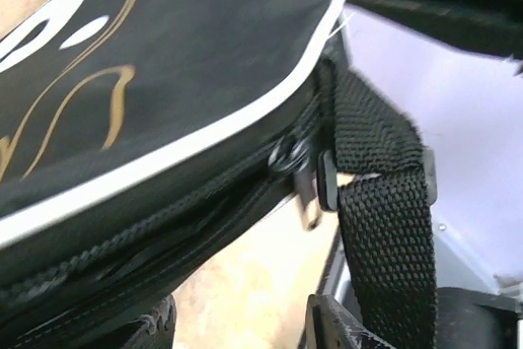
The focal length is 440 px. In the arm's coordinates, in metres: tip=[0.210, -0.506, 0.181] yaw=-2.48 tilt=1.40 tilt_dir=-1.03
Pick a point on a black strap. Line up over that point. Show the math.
Black strap: at (384, 211)
Spot straight below the gripper: (250, 305)
Offset right in the picture: about -0.010 m, after correcting for the viewing angle (in raw pixels, the point is right of the landing spot)
Offset up in the picture: about -0.001 m
Picture right, in the arm's axes = (cos(yaw), sin(yaw)) = (cos(-2.48), sin(-2.48)) = (-0.789, -0.614)
Picture up, in the arm's axes = (-sin(yaw), cos(yaw)) = (0.614, -0.789)
Move = offset right * picture right + offset up * picture up = -0.010 * (-0.789, -0.614) + (-0.001) * (0.614, -0.789) = (0.007, 0.007) m
Target = tip + move = (0.210, -0.506) + (0.007, 0.007) = (0.217, -0.499) m
Length of the move = sqrt(0.007^2 + 0.007^2) = 0.010 m
Lined up before moving (within 0.02 m)? 0.010 < 0.02, so yes
